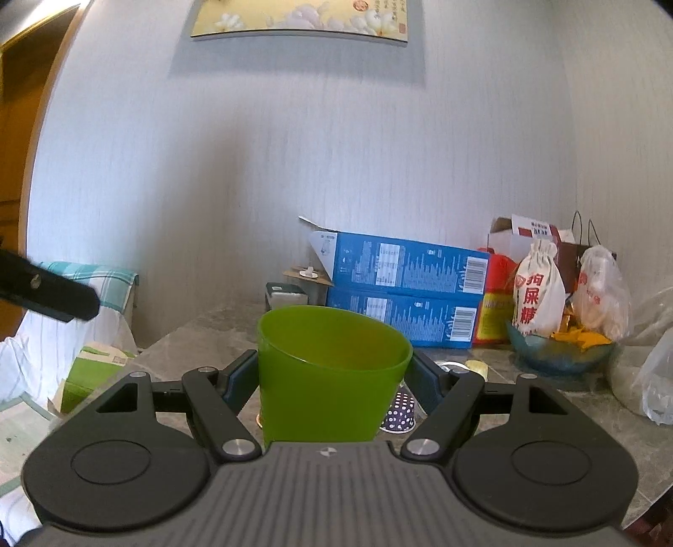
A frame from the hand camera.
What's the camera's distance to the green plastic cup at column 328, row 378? About 10.1 centimetres.
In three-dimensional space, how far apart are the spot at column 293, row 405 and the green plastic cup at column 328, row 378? About 2.0 centimetres.
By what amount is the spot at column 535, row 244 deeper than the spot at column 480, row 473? About 48.3 centimetres.
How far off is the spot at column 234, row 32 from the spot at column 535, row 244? About 100.4 centimetres.
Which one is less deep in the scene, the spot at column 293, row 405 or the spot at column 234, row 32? The spot at column 293, row 405.
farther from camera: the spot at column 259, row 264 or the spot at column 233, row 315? The spot at column 259, row 264.
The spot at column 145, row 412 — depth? About 6.3 centimetres.
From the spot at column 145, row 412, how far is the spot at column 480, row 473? About 7.5 centimetres.
